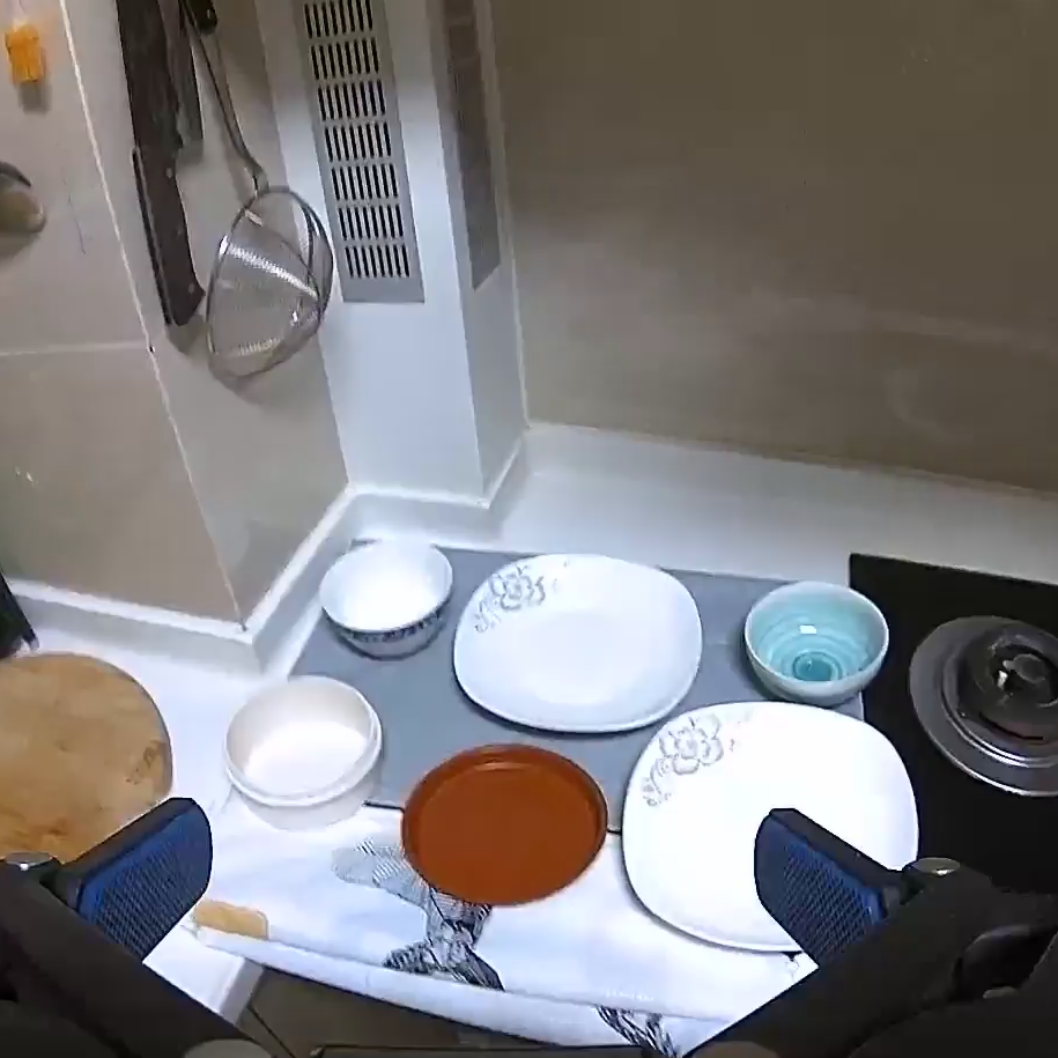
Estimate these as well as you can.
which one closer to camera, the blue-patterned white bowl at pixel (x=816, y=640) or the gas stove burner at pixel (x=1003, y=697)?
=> gas stove burner
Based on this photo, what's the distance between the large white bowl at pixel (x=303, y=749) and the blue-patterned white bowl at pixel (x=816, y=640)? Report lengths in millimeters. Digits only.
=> 437
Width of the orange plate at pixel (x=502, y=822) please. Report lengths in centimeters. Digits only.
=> 14.6
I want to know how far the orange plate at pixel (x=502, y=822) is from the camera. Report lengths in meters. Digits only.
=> 0.614
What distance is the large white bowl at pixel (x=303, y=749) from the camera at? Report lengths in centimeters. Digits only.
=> 66.8
